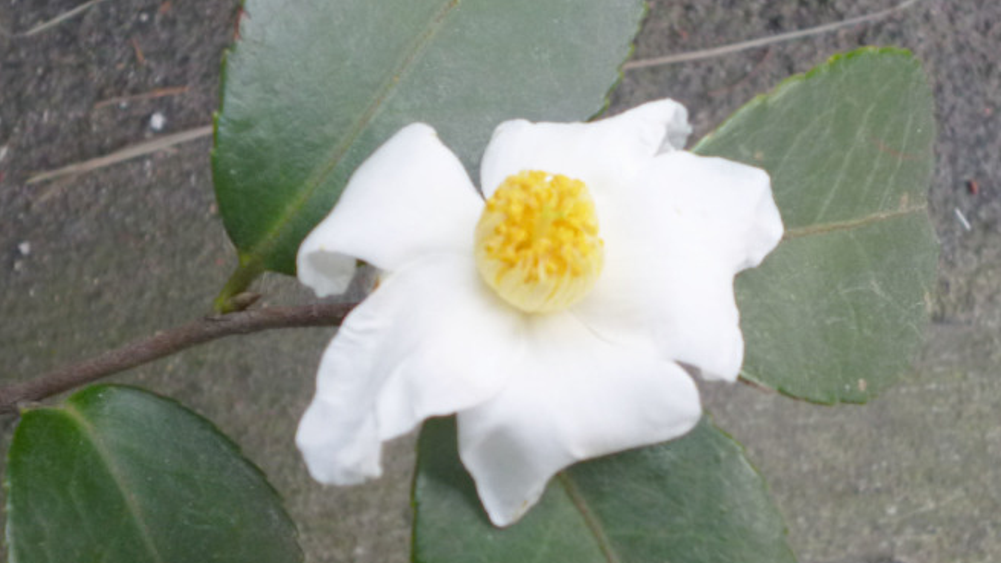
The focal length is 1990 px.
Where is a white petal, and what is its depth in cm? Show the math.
Location: (569, 413)
Edges: (463, 462), (673, 363)
Size in the image = √((673 − 463)² + (462 − 363)²) = 232 px
Actual size ≈ 2.9 cm
Depth = focal length × actual size ÷ size in the image = 1990 × 2.9 ÷ 232 = 24.9 cm
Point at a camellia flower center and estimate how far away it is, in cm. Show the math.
Location: (540, 242)
Edges: (535, 170), (543, 311)
Size in the image = √((543 − 535)² + (311 − 170)²) = 141 px
Actual size ≈ 1.7 cm
Depth = focal length × actual size ÷ size in the image = 1990 × 1.7 ÷ 141 = 24.0 cm
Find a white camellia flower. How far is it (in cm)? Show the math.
Location: (534, 299)
Edges: (298, 426), (767, 199)
Size in the image = √((767 − 298)² + (426 − 199)²) = 521 px
Actual size ≈ 6.5 cm
Depth = focal length × actual size ÷ size in the image = 1990 × 6.5 ÷ 521 = 24.8 cm
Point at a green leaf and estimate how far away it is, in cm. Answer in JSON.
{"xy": [424, 5], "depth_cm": 28.4}
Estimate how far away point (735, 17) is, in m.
0.422
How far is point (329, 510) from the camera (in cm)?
39.5
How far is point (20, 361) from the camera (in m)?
0.402
